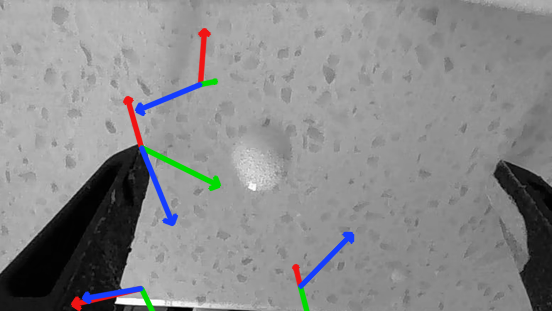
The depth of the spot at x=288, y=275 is 15.5 centimetres.
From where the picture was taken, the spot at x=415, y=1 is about 12.1 centimetres away.
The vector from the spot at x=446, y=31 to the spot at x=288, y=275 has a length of 9.1 centimetres.
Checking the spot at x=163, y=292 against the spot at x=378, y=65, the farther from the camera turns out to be the spot at x=163, y=292.
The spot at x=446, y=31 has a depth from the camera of 12.4 centimetres.
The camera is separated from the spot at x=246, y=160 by 14.0 centimetres.
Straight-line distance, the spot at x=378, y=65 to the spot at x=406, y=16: 1.4 centimetres.
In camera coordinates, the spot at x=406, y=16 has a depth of 12.3 centimetres.
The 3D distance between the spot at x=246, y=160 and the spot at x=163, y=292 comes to 6.0 centimetres.
